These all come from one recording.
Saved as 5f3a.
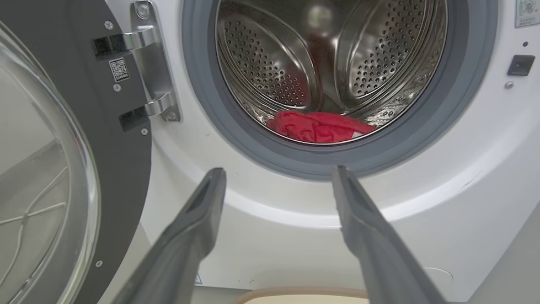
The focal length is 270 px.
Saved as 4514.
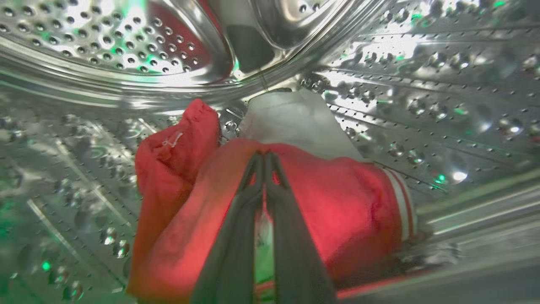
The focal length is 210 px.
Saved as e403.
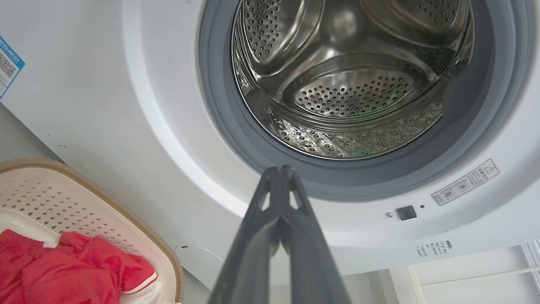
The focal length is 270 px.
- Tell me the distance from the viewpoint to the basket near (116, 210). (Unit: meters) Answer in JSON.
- {"answer_m": 0.396}
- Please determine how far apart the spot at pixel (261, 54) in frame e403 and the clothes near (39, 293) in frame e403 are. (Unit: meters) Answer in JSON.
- {"answer_m": 0.611}
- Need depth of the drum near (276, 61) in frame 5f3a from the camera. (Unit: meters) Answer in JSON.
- {"answer_m": 0.700}
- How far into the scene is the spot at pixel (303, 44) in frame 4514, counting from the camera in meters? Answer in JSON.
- {"answer_m": 0.291}
